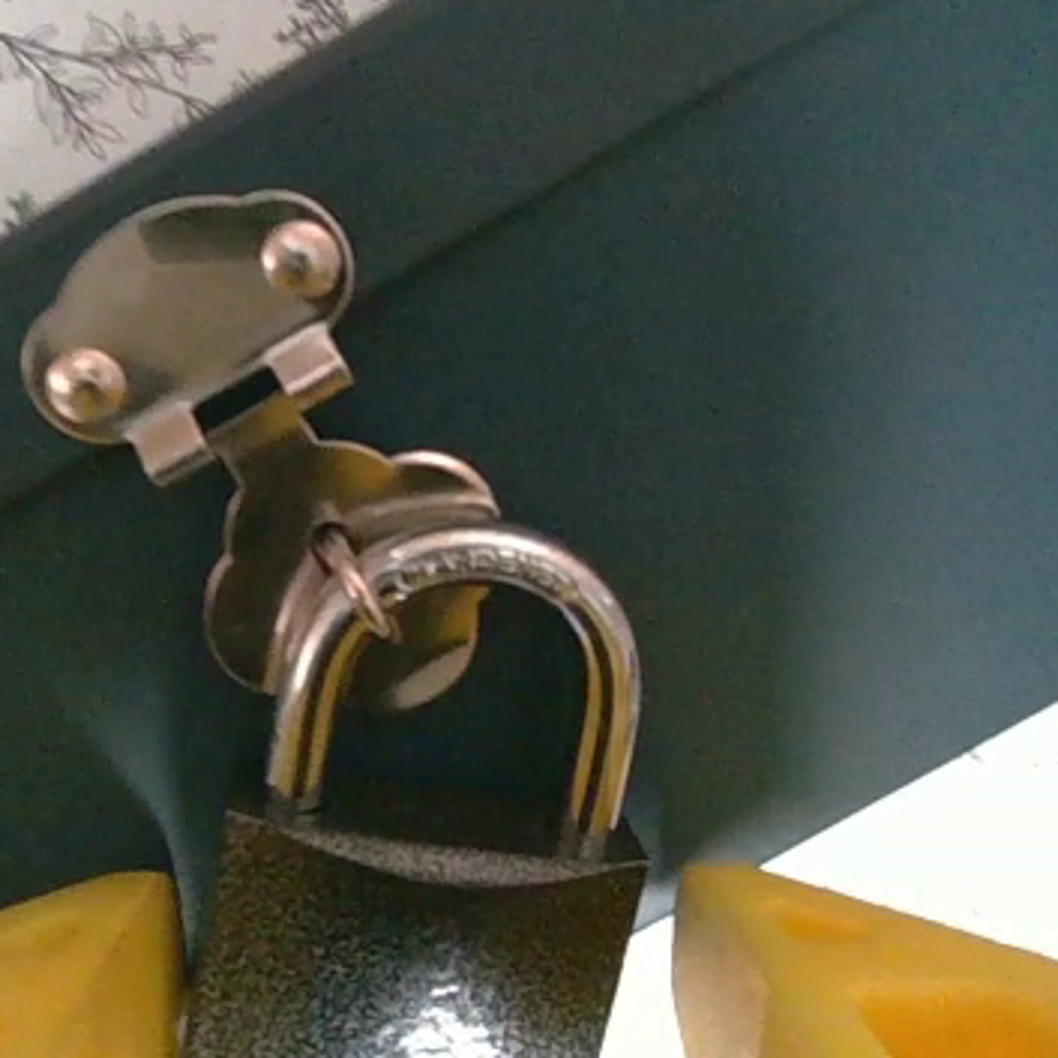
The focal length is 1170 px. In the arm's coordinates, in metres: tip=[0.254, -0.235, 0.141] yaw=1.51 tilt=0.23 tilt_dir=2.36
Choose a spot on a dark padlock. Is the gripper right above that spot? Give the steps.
Dark padlock: at (412, 954)
Going straight down, the gripper lands at: (428, 917)
Offset right in the picture ≈ -0.003 m
Offset up in the picture ≈ 0.006 m, after correcting for the viewing angle (in raw pixels, the point is below the landing spot)
Picture right, in the arm's axes = (cos(yaw), sin(yaw)) = (cos(1.51), sin(1.51)) = (0.061, 0.998)
Picture up, in the arm's axes = (-sin(yaw), cos(yaw)) = (-0.998, 0.061)
Move = offset right × picture right + offset up × picture up = -0.003 × (0.061, 0.998) + 0.006 × (-0.998, 0.061) = (-0.006, -0.003) m
New position = tip + move = (0.254, -0.235) + (-0.006, -0.003) = (0.248, -0.238) m
Distance to move = √((-0.006)² + (-0.003)²) = 0.007 m
Lined up (within 0.02 m)? 0.007 < 0.02, so yes
